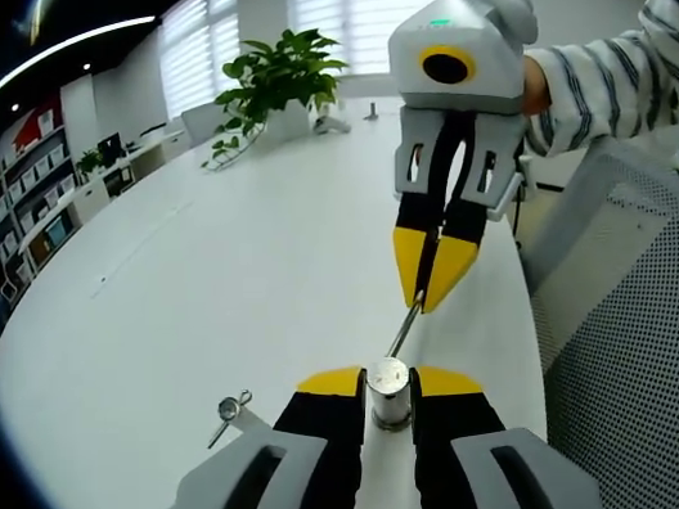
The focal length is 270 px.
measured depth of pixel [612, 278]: 0.155 m
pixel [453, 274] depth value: 0.137 m
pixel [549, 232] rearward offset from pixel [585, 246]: 0.038 m
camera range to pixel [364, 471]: 0.126 m
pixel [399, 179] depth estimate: 0.160 m
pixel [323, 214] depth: 0.373 m
